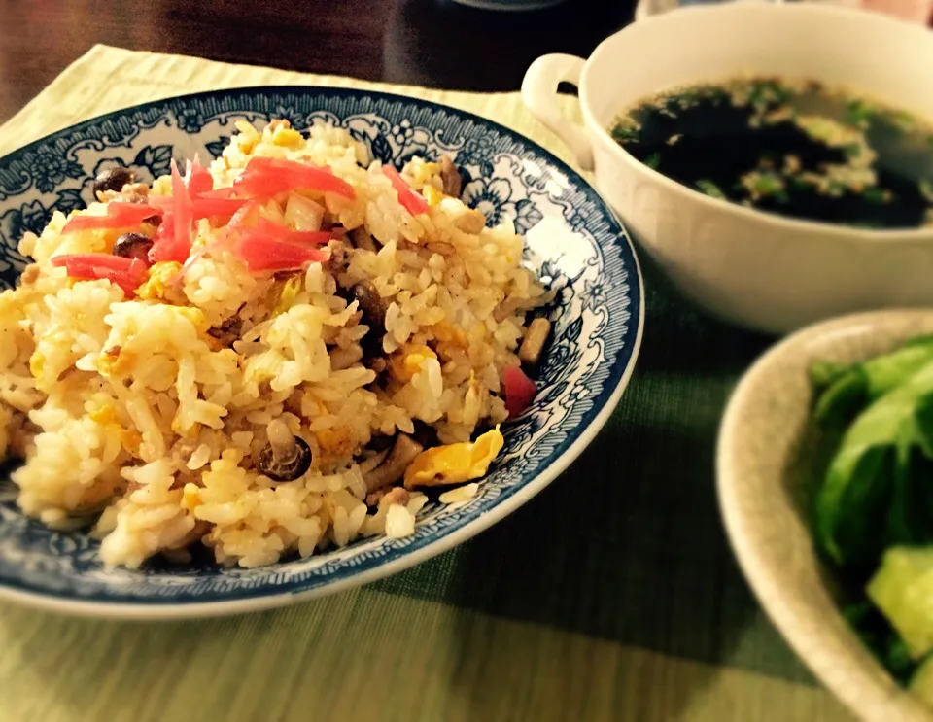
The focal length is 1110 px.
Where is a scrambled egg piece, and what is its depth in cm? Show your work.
Pixel: (454, 462)
Edges: (405, 479), (504, 442)
Size in pixels = sqrt((504 - 405)^2 + (479 - 442)^2) = 106 px
True size ≈ 3.2 cm
Depth = focal length * true size / size in pixels = 1110 * 3.2 / 106 = 33.5 cm
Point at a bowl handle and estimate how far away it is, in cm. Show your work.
Pixel: (549, 108)
Edges: (540, 56), (583, 169)
Size in pixels = sqrt((583 - 540)^2 + (169 - 56)^2) = 121 px
True size ≈ 4.2 cm
Depth = focal length * true size / size in pixels = 1110 * 4.2 / 121 = 38.5 cm
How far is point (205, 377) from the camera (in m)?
0.328
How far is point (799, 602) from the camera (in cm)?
24.3
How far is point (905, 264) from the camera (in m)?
0.260
